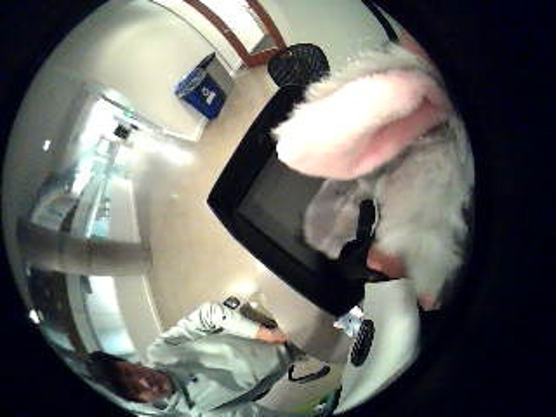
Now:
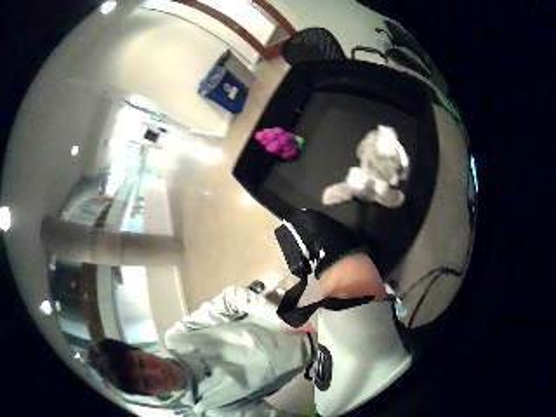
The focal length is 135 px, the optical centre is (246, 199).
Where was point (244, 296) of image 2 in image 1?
[219, 313]
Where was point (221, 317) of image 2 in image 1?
[198, 332]
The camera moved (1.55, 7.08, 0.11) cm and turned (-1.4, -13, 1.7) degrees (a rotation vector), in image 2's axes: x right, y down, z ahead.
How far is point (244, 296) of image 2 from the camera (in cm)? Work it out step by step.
In image 1: (219, 313)
Lens distortion: too large to triangulate
Estimated depth ≈ 46.5 cm
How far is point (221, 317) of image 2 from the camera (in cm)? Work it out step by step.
In image 1: (198, 332)
Lens distortion: too large to triangulate
Estimated depth ≈ 42.0 cm
